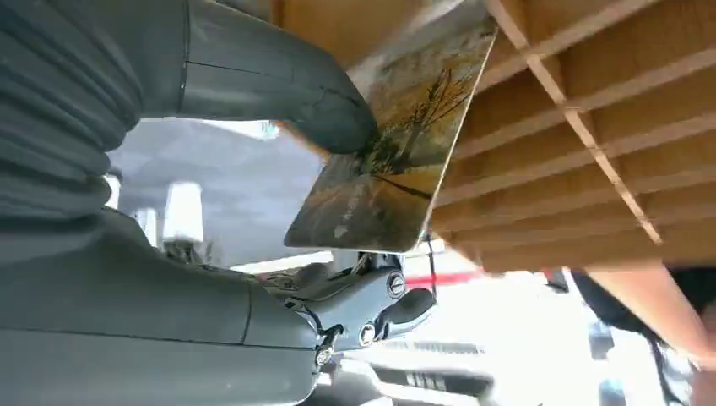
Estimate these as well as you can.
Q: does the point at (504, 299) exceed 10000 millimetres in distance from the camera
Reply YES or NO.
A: NO
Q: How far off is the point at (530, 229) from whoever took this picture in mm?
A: The point at (530, 229) sits about 219 millimetres away.
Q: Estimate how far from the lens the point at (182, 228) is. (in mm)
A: 2505 millimetres.
